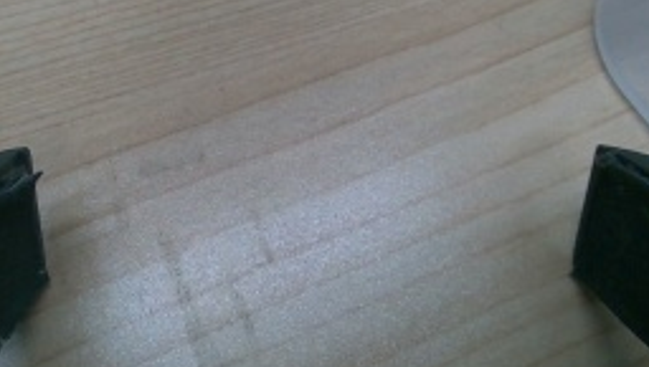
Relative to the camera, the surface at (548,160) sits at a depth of 11.3 cm.
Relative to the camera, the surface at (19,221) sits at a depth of 7.4 cm.
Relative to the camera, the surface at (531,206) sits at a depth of 10.8 cm.
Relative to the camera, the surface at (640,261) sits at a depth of 8.1 cm.
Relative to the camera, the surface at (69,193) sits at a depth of 9.9 cm.
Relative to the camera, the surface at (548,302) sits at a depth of 10.2 cm.
